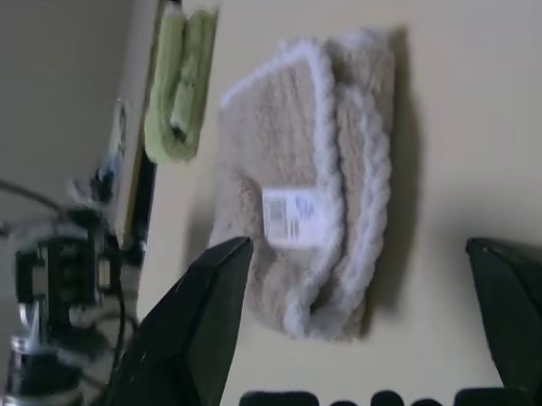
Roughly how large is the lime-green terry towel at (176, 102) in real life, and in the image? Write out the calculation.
Actual span ~ 16.4 cm
Edge pixels: (167, 161), (190, 18)
Span in pixels = sqrt((190 - 167)**2 + (161 - 18)**2) = 145 px
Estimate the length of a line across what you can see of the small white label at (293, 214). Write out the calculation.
Actual span ~ 2.7 cm
Edge pixels: (293, 188), (293, 248)
Span in pixels = 248 - 188 = 60 px
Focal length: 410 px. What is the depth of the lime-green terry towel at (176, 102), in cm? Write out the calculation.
Depth = focal length * actual span / span in pixels = 410 * 16.4 / 145 = 46.4 cm
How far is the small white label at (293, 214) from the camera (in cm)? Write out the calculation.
Depth = focal length * actual span / span in pixels = 410 * 2.7 / 60 = 18.4 cm
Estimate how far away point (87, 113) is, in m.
1.91
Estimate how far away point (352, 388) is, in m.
0.17
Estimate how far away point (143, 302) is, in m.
0.63
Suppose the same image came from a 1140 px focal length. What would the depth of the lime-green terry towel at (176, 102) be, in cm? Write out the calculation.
Depth = focal length * actual span / span in pixels = 1140 * 16.4 / 145 = 128.9 cm
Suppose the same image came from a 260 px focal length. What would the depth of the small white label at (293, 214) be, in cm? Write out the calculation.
Depth = focal length * actual span / span in pixels = 260 * 2.7 / 60 = 11.7 cm
